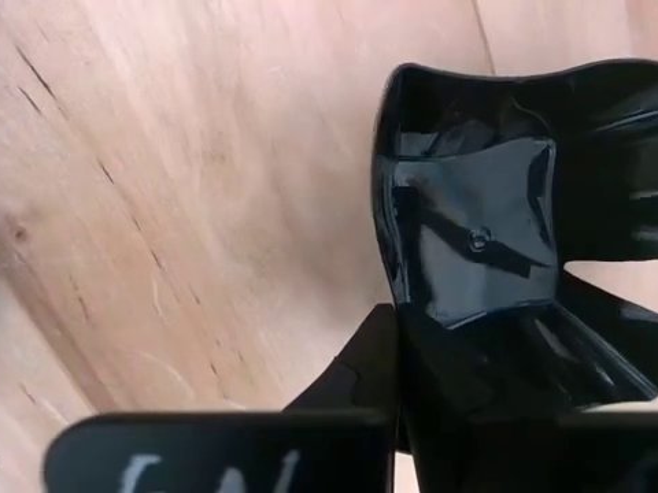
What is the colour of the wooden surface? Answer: Light brown
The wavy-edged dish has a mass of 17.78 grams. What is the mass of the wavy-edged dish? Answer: The mass of the wavy-edged dish is 17.78 grams.
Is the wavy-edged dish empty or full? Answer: Empty
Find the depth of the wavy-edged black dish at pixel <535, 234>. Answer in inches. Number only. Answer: 4.7
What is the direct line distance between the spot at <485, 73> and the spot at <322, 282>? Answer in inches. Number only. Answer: 2.8
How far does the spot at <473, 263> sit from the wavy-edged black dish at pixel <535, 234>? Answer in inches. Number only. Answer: 0.8
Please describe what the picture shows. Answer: The picture shows a glossy black dish with a wavy edge resting on a light wooden surface, with the dark gripper visible at the bottom.
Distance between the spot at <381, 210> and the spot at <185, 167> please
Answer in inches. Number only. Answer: 1.9
